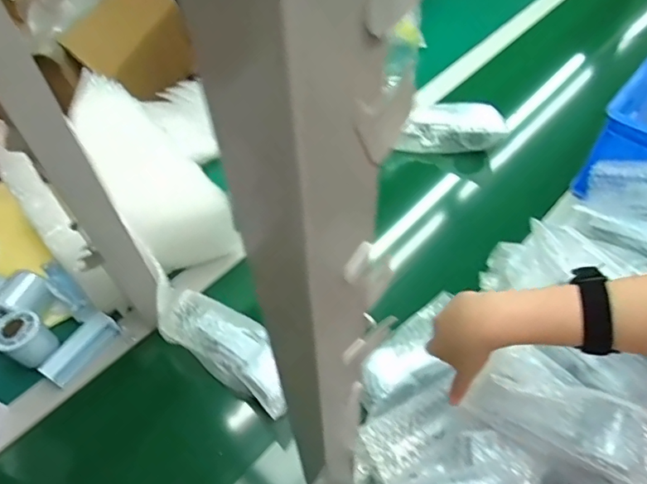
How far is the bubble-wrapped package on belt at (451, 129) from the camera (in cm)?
90.5
